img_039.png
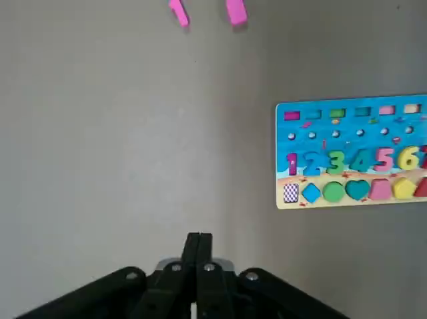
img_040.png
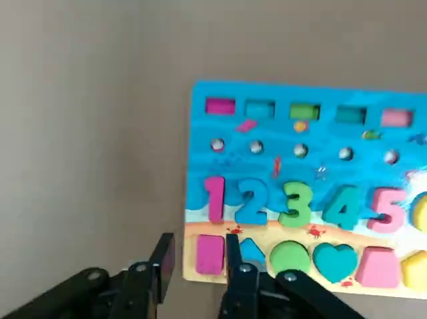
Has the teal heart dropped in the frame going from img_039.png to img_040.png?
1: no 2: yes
2
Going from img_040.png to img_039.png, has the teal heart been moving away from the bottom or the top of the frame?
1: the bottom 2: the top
1
